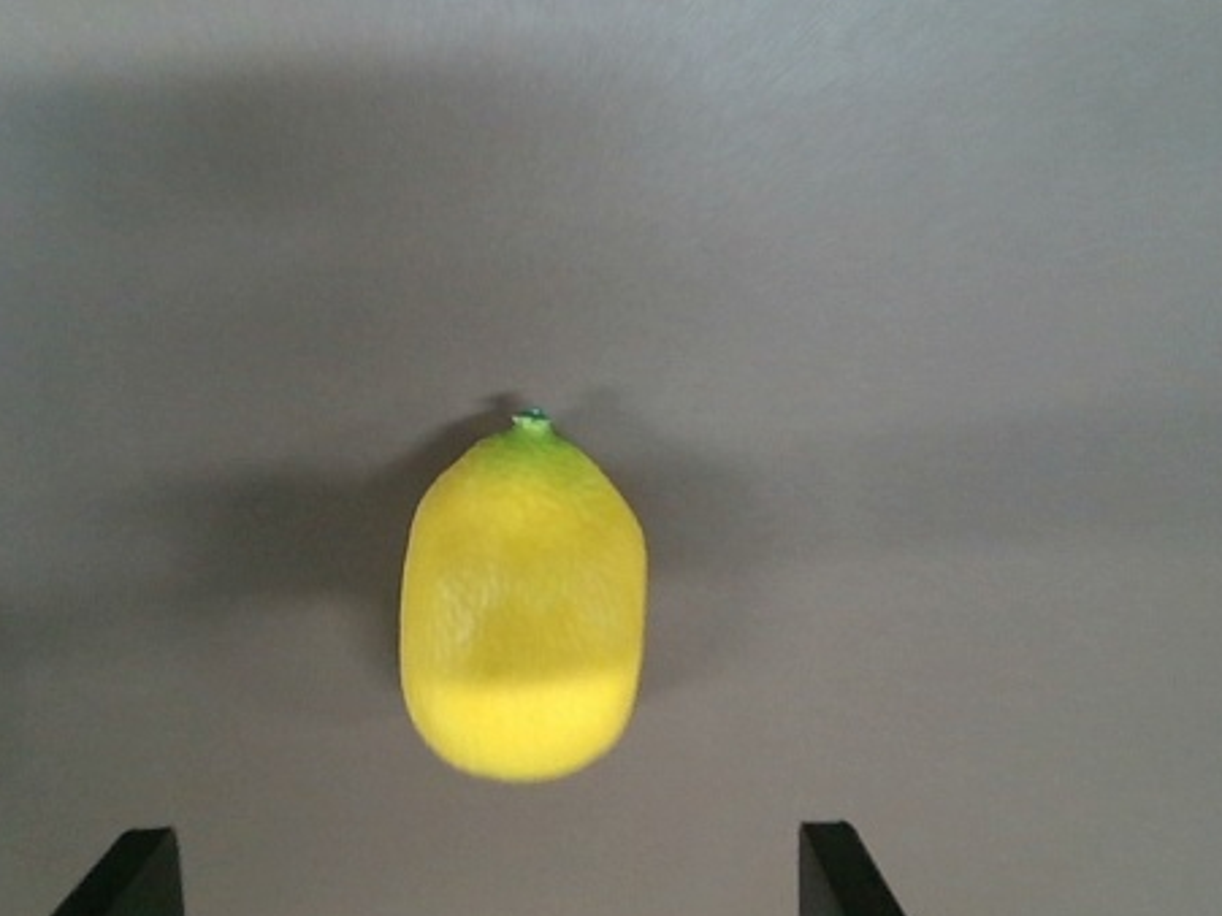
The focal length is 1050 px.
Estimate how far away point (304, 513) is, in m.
0.288
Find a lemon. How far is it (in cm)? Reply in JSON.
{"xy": [521, 602], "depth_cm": 23.7}
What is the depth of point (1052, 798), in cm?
32.3
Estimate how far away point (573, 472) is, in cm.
25.4
